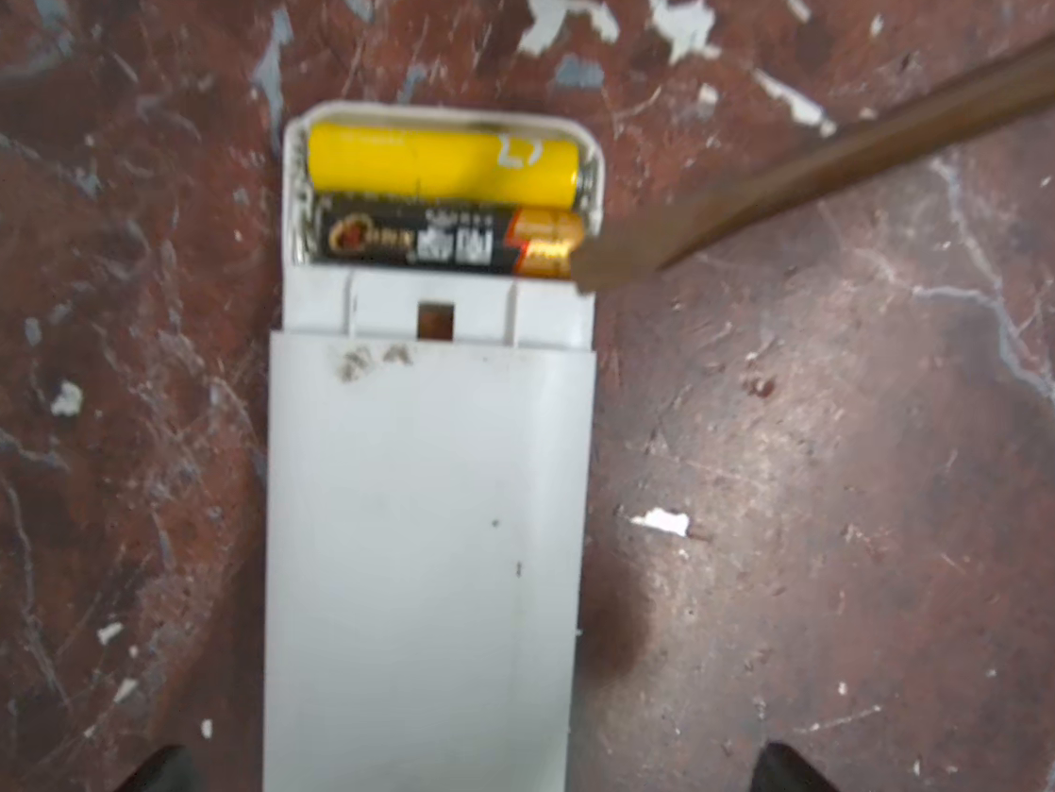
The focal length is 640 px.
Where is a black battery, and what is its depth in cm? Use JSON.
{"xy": [370, 228], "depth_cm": 10.1}
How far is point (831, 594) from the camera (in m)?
0.12
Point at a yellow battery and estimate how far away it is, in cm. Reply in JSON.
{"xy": [477, 166], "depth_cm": 10.1}
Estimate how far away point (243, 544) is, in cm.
12.1
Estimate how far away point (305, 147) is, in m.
0.10
